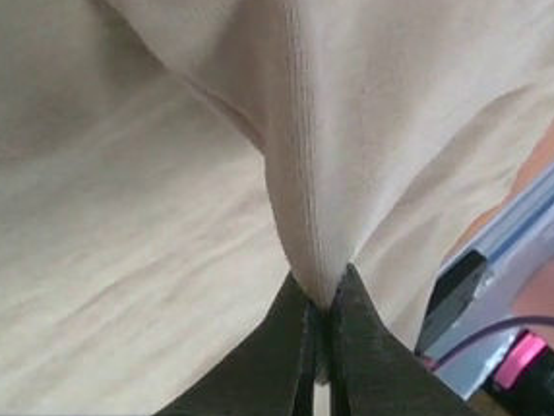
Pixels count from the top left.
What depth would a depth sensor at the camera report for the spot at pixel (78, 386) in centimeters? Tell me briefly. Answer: The z-distance from the camera to the spot at pixel (78, 386) is 18.6 cm.
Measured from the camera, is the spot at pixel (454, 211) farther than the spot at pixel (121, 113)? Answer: Yes
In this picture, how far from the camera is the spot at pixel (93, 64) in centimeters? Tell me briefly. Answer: Looking through the camera, the spot at pixel (93, 64) is about 11.9 cm away.
